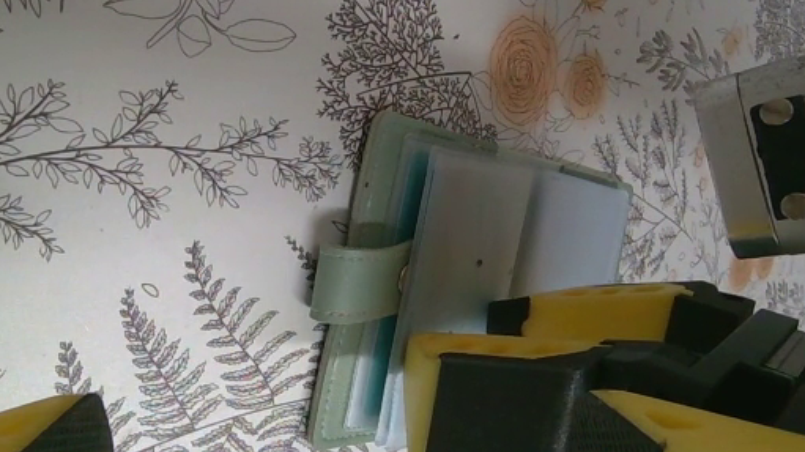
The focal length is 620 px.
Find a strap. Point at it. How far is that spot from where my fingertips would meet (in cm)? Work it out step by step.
Where the fingertips would meet: pixel (341, 420), depth ≈ 9.4 cm
Strap: pixel (358, 281), depth ≈ 17.7 cm
Forward = object depth - fingertip depth = 17.7 - 9.4 = 8.3 cm
Right of the fingertips ≈ 0.6 cm
Down from the fingertips ≈ -1.0 cm
Straight-line distance = √(forward² + right² + down²) = √(8.3² + 0.6² + (-1.0)²) = 8.4 cm
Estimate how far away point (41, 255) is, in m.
0.13
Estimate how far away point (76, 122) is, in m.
0.14
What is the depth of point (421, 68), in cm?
19.4
